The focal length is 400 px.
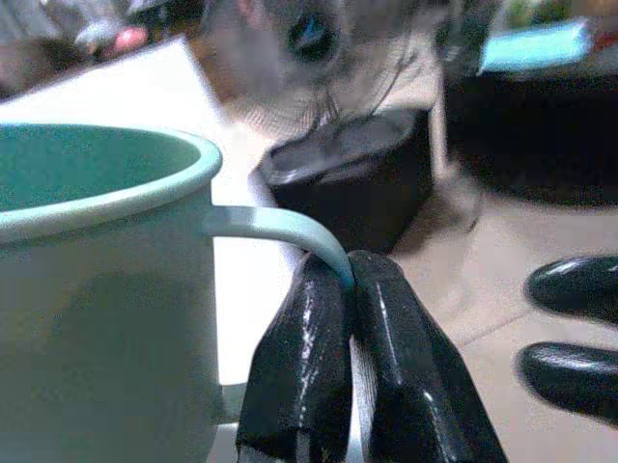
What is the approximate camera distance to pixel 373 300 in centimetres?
7.0

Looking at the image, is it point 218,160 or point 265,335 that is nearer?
point 265,335

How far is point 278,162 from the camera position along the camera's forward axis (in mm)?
1051

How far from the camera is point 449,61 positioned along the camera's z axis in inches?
42.48

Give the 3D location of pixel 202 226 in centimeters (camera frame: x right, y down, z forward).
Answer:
(-2.4, -0.1, 8.7)

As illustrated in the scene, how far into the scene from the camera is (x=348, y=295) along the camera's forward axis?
75mm

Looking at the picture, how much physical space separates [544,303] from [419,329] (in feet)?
0.330

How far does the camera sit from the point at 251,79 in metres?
0.882

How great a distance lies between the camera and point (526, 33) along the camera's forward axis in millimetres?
1032

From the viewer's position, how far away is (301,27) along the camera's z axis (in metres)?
0.828

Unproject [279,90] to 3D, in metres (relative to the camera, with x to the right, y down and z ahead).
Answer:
(-0.070, -0.322, 0.899)

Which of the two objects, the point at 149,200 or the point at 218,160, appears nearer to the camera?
the point at 149,200

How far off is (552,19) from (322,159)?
0.781 meters

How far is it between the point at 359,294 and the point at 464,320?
3.070ft

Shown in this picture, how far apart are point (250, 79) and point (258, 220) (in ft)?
2.862

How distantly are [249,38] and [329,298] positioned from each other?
0.887 meters

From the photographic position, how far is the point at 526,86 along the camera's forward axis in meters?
0.928

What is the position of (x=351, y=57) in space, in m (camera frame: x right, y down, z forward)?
(0.092, -0.393, 0.889)

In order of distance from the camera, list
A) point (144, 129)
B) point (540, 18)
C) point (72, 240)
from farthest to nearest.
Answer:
point (540, 18), point (144, 129), point (72, 240)

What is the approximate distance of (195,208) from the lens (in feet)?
0.274

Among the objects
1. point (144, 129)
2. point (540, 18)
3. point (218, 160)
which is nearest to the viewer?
point (218, 160)

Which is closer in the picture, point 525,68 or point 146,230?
point 146,230

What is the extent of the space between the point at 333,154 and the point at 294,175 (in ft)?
0.370
